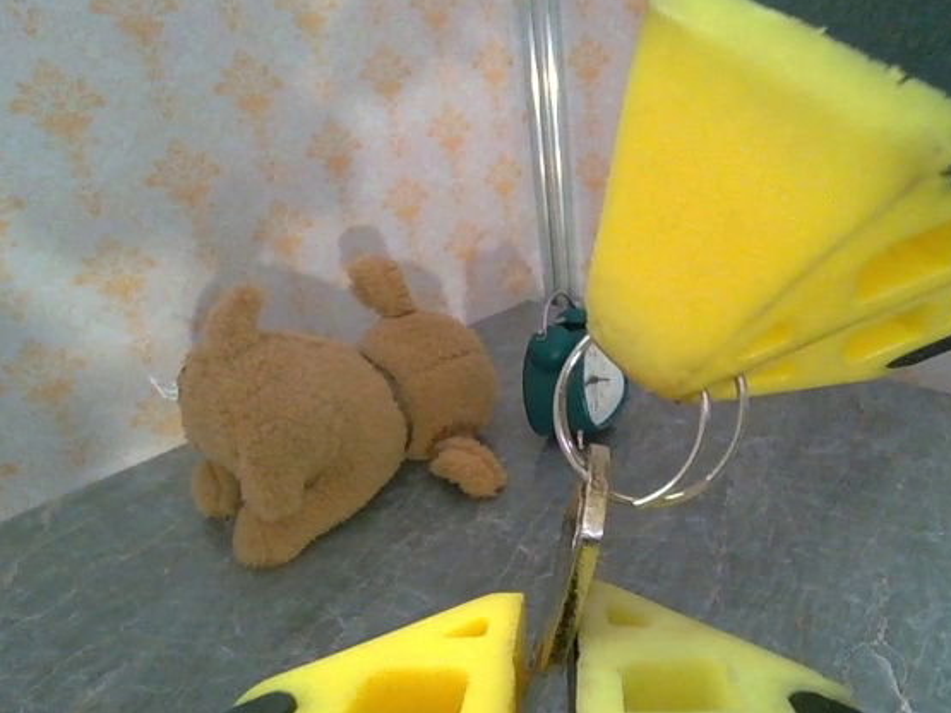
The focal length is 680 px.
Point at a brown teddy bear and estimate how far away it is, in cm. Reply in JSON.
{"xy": [302, 422], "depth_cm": 40.7}
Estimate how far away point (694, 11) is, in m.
0.06
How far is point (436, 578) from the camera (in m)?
0.41
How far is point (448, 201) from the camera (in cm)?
75.6
